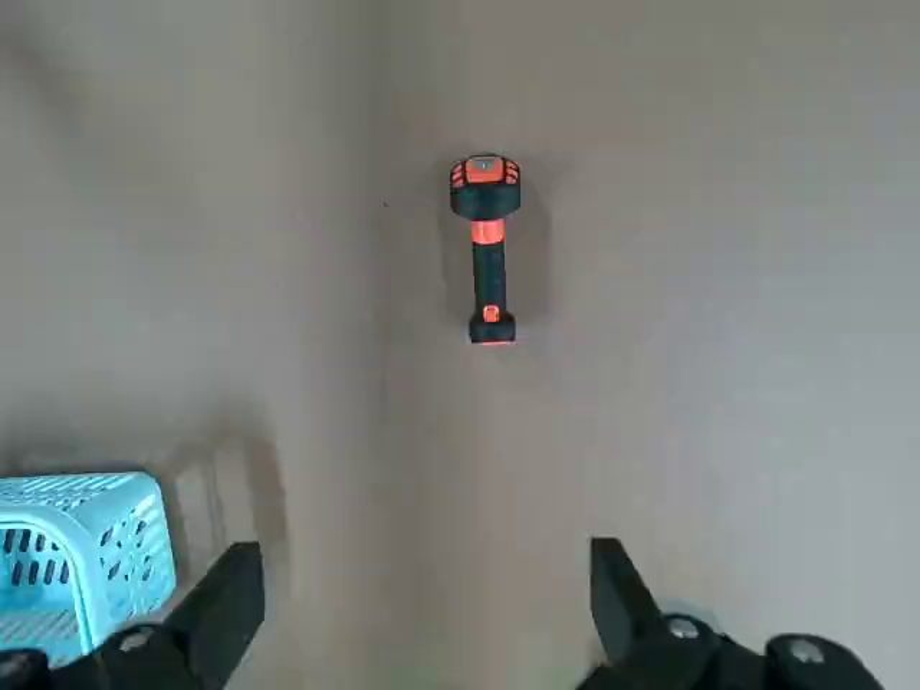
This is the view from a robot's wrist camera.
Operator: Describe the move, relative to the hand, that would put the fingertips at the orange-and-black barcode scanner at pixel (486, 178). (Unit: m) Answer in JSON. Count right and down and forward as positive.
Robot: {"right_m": 0.031, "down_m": -0.170, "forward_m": 0.396}
